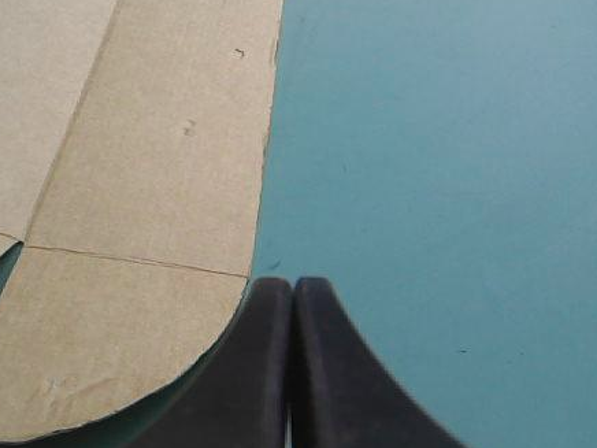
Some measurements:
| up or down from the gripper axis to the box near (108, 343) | down |
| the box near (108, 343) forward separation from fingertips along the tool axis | 119mm |
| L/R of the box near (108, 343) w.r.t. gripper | left |
